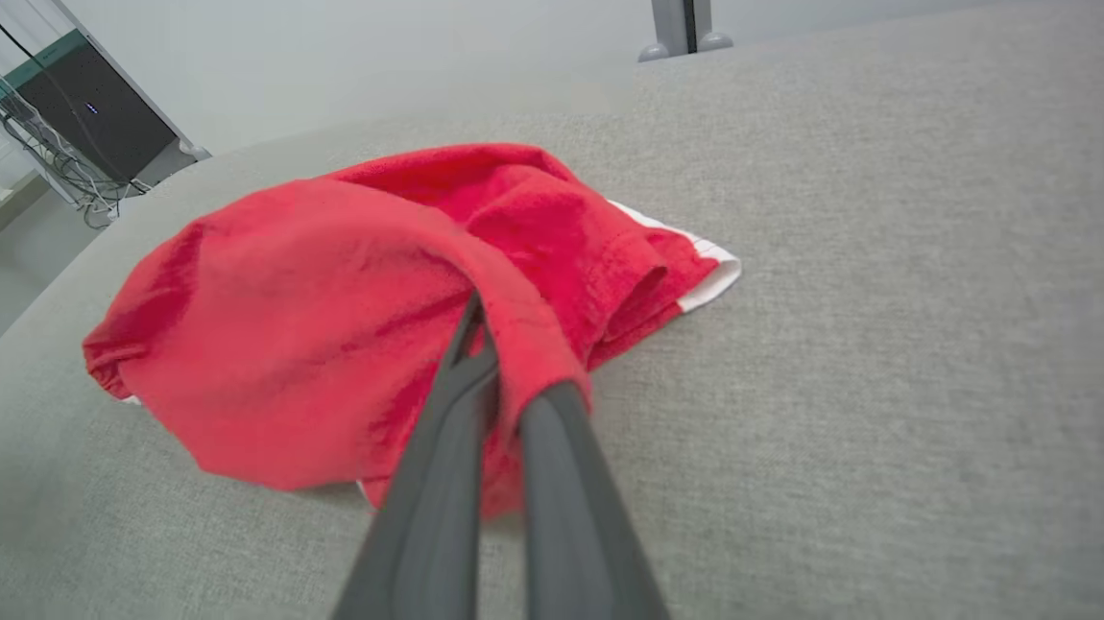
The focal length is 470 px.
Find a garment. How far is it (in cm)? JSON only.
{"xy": [273, 333], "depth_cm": 17.6}
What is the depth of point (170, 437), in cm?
23.4
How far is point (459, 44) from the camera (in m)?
0.659
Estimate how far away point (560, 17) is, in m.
0.591
